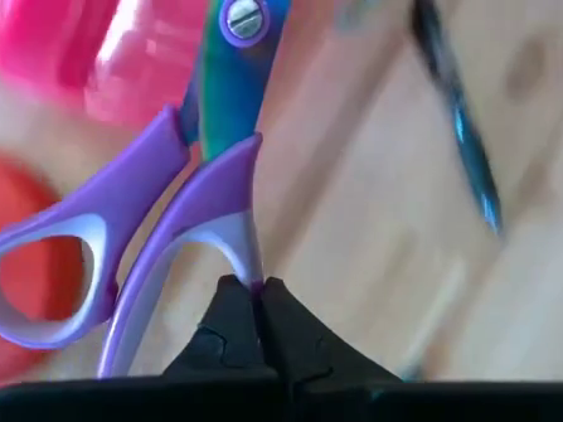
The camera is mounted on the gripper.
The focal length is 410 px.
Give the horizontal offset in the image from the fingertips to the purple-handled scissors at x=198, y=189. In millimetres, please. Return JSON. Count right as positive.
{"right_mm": -17}
